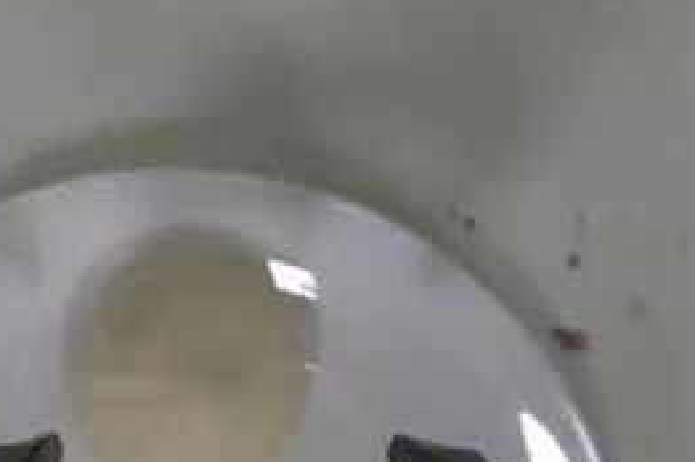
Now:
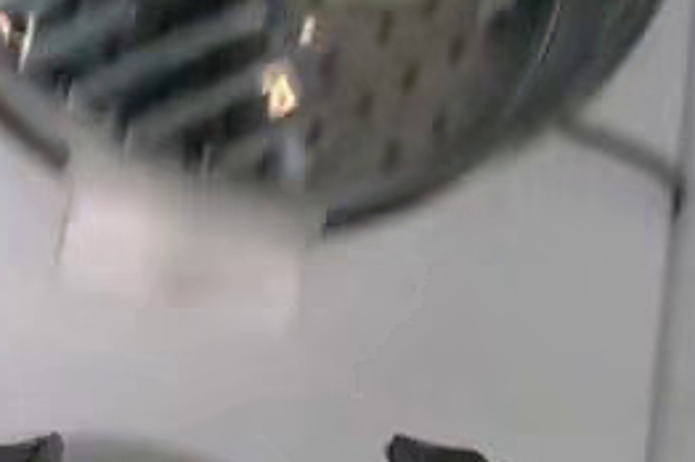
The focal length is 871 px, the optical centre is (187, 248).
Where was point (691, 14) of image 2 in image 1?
out of view
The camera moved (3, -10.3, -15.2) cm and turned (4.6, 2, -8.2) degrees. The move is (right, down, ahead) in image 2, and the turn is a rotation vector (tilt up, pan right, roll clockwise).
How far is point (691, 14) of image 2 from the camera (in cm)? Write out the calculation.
Same point in image 1: out of view, so can't triangulate
Estimated depth ≈ 54.0 cm
